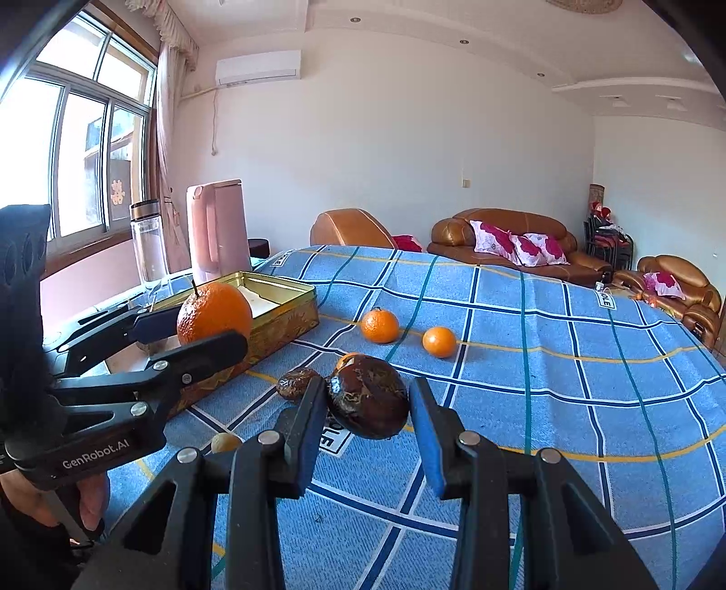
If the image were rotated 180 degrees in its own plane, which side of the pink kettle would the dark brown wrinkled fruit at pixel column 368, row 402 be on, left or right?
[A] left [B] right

[A]

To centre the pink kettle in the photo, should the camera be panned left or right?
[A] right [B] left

[B]

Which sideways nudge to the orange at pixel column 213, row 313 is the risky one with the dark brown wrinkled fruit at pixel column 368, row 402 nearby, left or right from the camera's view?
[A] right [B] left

[A]

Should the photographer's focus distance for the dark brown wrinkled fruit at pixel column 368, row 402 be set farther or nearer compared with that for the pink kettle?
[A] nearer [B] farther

[A]

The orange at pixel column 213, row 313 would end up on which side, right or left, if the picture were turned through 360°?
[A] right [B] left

[B]

